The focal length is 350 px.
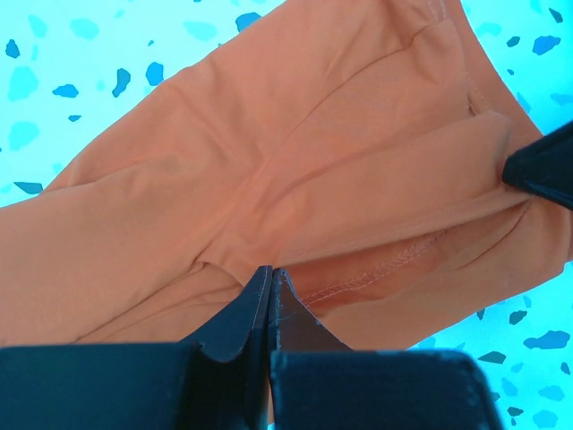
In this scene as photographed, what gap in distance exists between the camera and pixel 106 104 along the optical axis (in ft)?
0.724

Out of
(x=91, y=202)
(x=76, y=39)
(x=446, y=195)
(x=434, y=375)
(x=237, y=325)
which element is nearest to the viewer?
(x=434, y=375)

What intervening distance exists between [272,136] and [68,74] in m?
0.138

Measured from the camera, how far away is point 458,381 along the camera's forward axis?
0.032 m

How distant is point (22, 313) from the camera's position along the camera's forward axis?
20.7cm

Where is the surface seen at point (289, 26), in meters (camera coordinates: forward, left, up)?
(0.223, 0.002, 0.123)

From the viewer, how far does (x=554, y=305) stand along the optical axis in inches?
9.00

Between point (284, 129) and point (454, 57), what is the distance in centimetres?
11.0

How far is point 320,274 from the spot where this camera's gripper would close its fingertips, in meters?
0.062

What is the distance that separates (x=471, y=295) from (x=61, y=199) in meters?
0.247

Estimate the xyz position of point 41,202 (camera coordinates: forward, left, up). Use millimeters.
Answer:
(199, 145, 9)

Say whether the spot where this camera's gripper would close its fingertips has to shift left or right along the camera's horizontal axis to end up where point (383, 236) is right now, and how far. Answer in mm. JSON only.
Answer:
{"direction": "right", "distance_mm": 57}

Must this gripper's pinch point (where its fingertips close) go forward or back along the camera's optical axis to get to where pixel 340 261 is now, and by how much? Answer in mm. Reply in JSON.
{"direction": "forward", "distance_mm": 55}

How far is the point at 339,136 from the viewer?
21.3 centimetres

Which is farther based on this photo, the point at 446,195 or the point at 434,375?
the point at 446,195

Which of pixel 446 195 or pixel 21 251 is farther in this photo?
pixel 21 251

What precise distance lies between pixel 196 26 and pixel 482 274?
0.236 m

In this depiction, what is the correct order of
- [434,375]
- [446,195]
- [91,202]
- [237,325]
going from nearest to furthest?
1. [434,375]
2. [237,325]
3. [446,195]
4. [91,202]

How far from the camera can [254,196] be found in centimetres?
20.8

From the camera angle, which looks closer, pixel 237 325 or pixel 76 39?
pixel 237 325

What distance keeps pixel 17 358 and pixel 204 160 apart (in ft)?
0.604

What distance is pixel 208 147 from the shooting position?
21.0 cm

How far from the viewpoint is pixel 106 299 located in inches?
8.16

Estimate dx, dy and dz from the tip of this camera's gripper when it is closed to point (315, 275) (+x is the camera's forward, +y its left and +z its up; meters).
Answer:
(0.056, -0.022, -0.009)

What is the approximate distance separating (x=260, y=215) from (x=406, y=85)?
0.121 meters

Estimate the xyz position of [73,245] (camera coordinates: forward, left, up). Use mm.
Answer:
(206, 130, -16)

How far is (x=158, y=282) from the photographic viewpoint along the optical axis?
209mm
